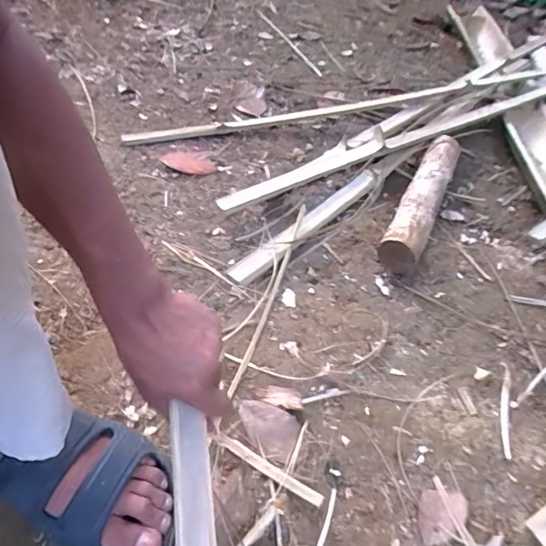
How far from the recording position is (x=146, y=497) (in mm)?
416

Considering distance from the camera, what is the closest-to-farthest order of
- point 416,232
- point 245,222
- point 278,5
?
point 416,232 < point 245,222 < point 278,5

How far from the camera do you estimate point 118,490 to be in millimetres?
405

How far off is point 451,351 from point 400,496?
203mm

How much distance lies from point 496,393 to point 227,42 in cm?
103.6

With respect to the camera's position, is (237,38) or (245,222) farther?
(237,38)

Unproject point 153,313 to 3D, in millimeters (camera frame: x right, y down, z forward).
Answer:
(-97, 32, 356)

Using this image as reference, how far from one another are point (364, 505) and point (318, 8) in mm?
1535

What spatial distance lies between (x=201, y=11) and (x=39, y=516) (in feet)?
4.254

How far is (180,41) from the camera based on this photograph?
110.3 cm

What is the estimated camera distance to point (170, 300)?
36.8 cm

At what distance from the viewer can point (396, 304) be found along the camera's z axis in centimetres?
62.8

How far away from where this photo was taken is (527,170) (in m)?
0.828

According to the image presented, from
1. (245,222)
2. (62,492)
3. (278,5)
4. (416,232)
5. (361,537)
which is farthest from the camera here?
(278,5)

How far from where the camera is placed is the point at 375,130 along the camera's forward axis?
31.71 inches

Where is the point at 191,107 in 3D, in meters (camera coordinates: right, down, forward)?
(-0.169, -0.343, 0.917)

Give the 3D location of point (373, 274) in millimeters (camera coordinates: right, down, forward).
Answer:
(150, 2, 657)

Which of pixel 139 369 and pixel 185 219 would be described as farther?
pixel 185 219

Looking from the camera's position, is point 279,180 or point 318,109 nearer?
point 279,180

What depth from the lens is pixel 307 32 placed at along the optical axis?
4.016 ft

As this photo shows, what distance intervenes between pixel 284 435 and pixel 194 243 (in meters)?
0.317

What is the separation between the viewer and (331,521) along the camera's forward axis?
17.70 inches

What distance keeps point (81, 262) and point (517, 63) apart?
1007mm
